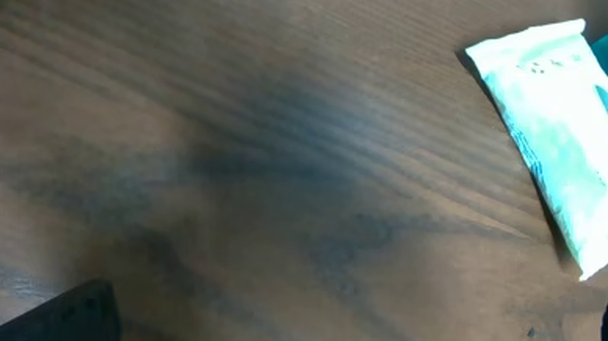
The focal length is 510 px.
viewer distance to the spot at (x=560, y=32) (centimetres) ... 25.3
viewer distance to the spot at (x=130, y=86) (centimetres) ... 20.3
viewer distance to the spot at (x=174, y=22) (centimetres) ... 21.5
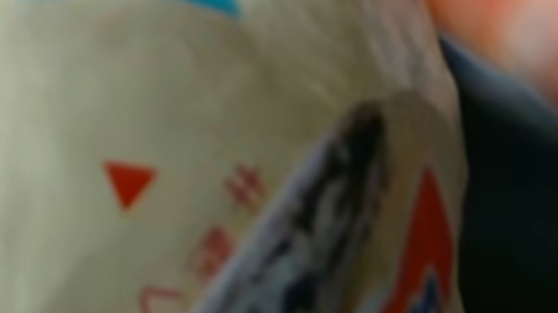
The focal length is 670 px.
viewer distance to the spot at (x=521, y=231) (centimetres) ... 12.8
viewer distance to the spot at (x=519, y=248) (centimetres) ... 12.8
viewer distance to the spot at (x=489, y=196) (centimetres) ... 12.7
